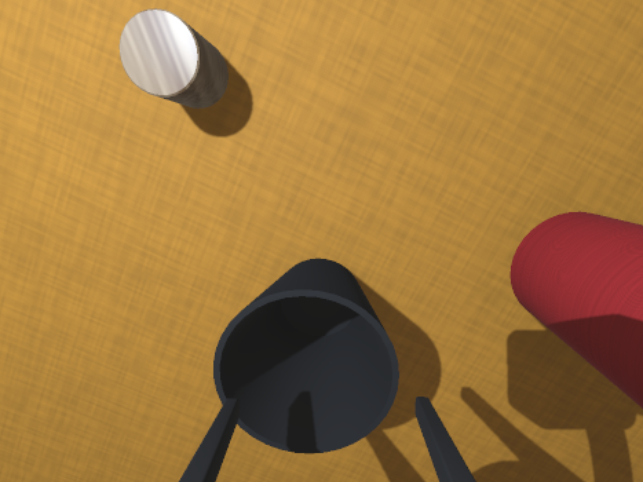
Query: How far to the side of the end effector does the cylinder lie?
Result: It's 0.074 metres to the left.
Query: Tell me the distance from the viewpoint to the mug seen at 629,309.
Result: 0.137 metres or so.
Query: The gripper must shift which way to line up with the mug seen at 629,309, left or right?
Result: Right, as far as I can tell.
